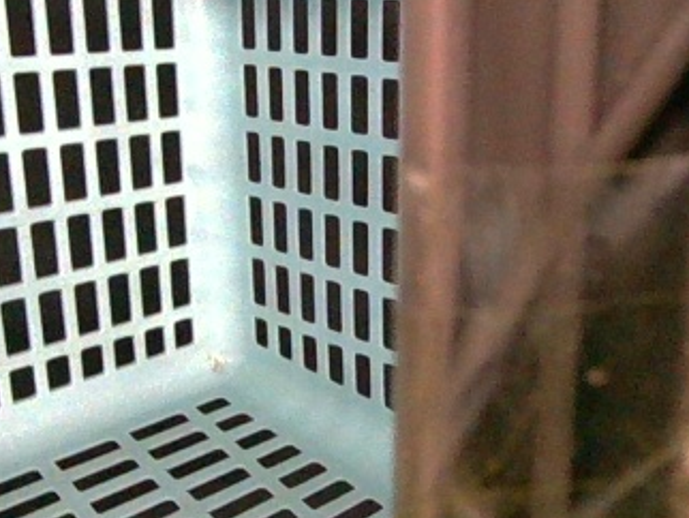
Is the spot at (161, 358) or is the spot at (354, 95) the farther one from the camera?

the spot at (161, 358)

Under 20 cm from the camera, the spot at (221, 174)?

no

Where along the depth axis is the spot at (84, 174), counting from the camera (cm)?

32.1 cm

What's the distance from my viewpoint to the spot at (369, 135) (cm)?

28.9 cm

